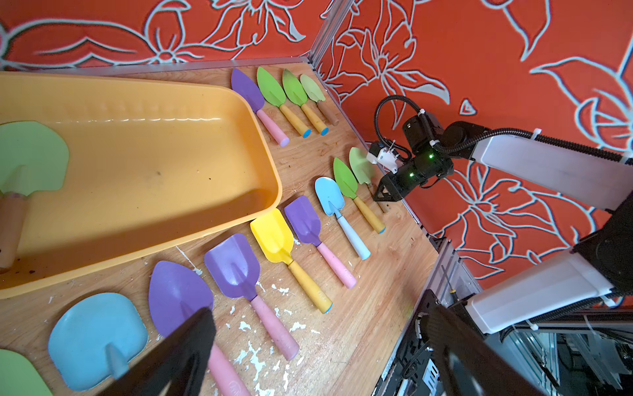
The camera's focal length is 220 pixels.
Which way is the shovel at pixel (231, 261) from the gripper, left or right? Answer: left
What forward advance puts the fingertips level with the shovel at pixel (231, 261)? (Unit: meters) Just the number. Answer: 0.207
